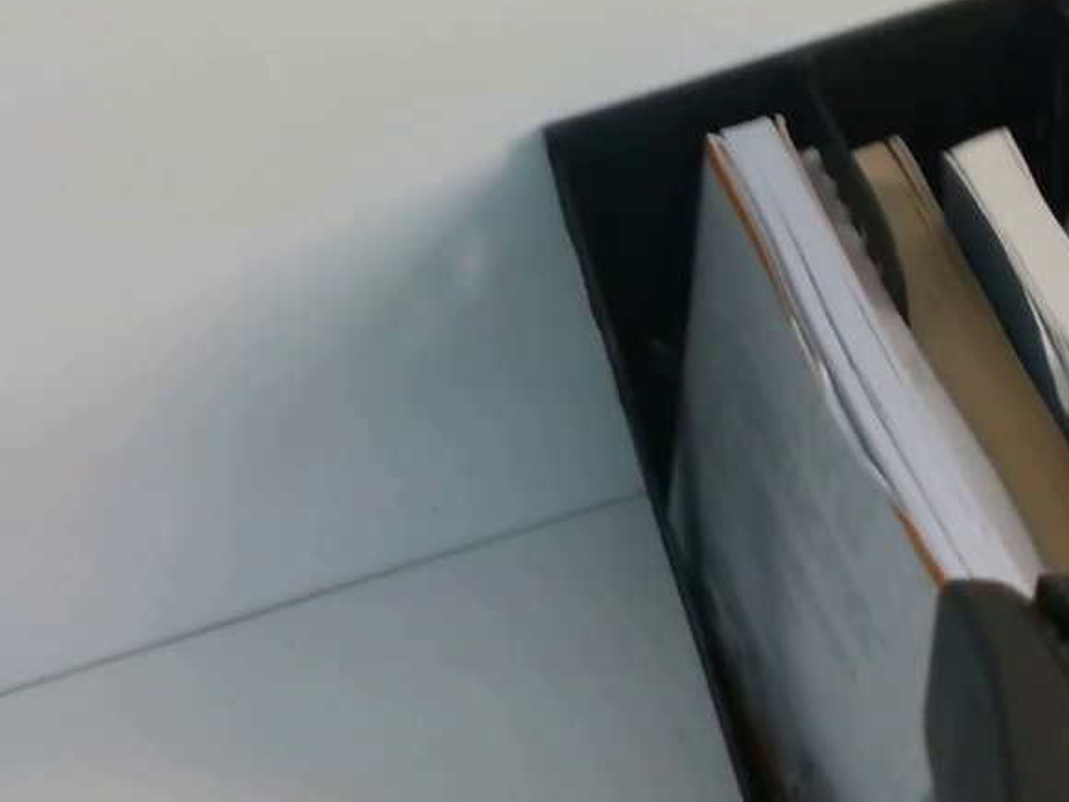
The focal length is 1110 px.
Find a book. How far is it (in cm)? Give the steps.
Location: (955, 327)
Edge pixels: (954, 401), (1020, 364)
Size in pixels = √((1020 - 954)² + (401 - 364)²) = 76 px
Actual size ≈ 2.2 cm
Distance from the camera = focal length · actual size / size in pixels = 1110 · 2.2 / 76 = 32.1 cm
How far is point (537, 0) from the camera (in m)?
0.310
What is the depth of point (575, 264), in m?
0.417
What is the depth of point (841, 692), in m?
0.369
